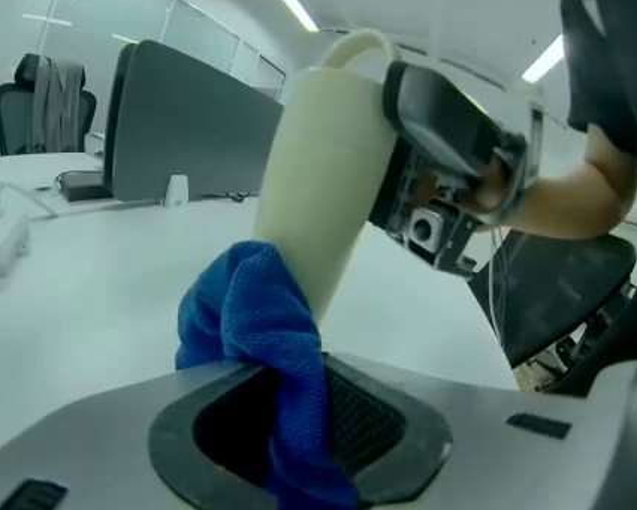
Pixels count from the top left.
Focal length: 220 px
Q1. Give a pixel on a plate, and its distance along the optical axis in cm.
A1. I can't tell, because I don't see any plate.

Q2. Between the spot at pixel (289, 77) and the spot at pixel (195, 193), which is at greater depth?
A2. The spot at pixel (289, 77)

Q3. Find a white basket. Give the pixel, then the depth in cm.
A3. I can't answer that: there isn't a white basket in the photo.

Q4. Tell me the distance from the camera to the cloth at pixel (301, 401). No need to be exact.
A4. 8 centimeters

